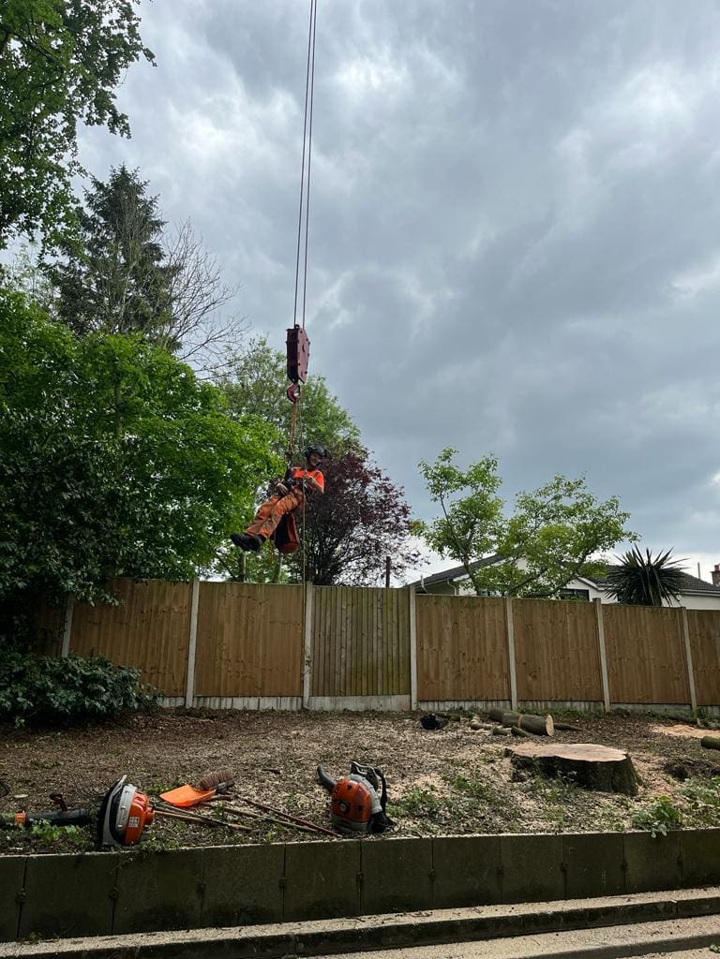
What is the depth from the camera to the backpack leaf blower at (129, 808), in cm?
342.0
